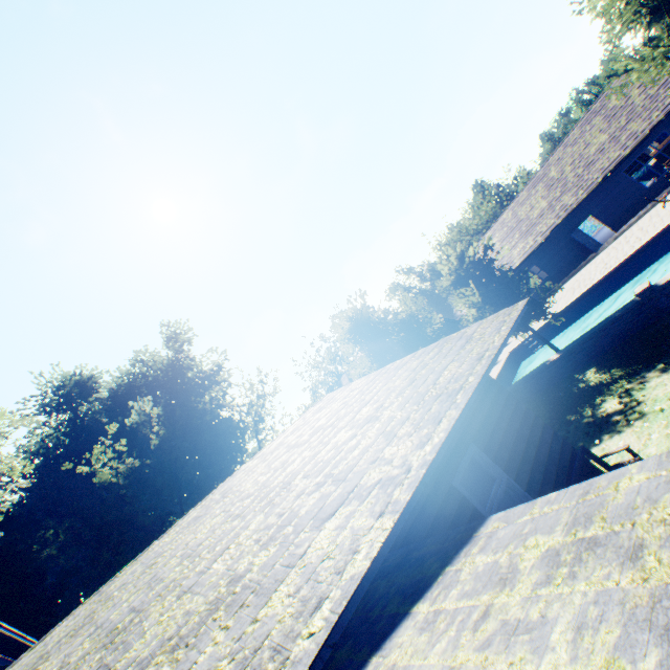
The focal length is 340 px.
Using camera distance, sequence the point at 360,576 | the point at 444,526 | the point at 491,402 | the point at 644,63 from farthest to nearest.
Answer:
the point at 644,63 > the point at 491,402 > the point at 444,526 > the point at 360,576

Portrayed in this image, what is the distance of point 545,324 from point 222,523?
21.9 metres

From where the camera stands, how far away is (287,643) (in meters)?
2.38

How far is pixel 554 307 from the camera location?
74.1 feet

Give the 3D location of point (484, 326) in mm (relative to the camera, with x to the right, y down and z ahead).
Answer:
(3175, -189, 7129)

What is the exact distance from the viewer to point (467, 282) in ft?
45.4

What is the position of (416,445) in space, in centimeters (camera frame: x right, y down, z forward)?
(96, 131, 397)

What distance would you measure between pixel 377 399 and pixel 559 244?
28.0 meters

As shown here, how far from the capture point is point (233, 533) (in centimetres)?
511

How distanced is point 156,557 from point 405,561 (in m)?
5.77

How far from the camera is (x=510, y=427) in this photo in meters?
6.71

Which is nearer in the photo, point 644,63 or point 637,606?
point 637,606

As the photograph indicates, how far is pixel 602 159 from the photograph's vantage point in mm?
24344

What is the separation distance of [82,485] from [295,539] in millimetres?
41050

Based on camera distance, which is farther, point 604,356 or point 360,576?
point 604,356

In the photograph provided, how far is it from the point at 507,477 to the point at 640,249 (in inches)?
716

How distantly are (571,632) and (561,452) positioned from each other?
22.5ft

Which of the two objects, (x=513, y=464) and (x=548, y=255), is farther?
(x=548, y=255)

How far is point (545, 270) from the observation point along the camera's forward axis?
28.6 metres

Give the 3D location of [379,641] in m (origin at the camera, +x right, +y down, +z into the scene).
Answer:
(0.30, 2.03, 2.22)

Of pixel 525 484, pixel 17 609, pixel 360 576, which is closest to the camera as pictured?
pixel 360 576

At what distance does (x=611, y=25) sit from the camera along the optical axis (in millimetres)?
8258

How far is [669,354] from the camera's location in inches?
319
